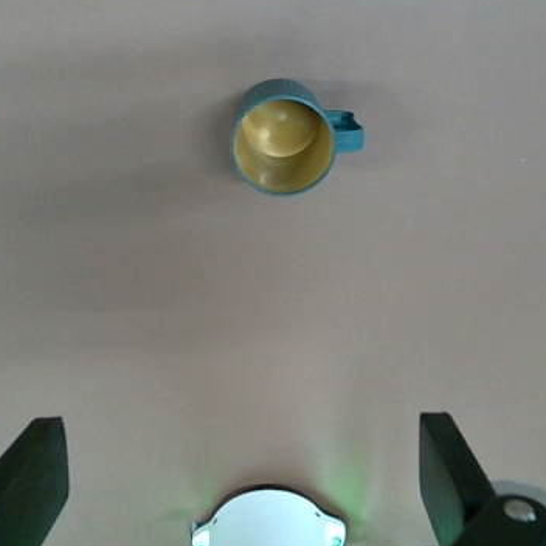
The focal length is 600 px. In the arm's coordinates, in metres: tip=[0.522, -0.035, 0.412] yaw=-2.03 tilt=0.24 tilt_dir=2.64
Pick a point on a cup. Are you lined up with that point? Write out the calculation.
Cup: pixel (287, 138)
Spot straight below the gripper: (270, 114)
Gap right in the image ≈ 0.016 m
Gap up in the image ≈ -0.022 m
Image right, in the arm's axes = (cos(yaw), sin(yaw)) = (cos(-2.03), sin(-2.03)) = (-0.443, -0.896)
Image up, in the arm's axes = (-sin(yaw), cos(yaw)) = (0.896, -0.443)
Move = gap right × image right + gap up × image up = 0.016 × (-0.443, -0.896) + (-0.022) × (0.896, -0.443) = (-0.027, -0.005) m
Target = tip + move = (0.522, -0.035) + (-0.027, -0.005) = (0.495, -0.040) m
Distance to move = √((-0.027)² + (-0.005)²) = 0.027 m
Lined up (within 0.02 m)? 0.027 ≥ 0.02, so no
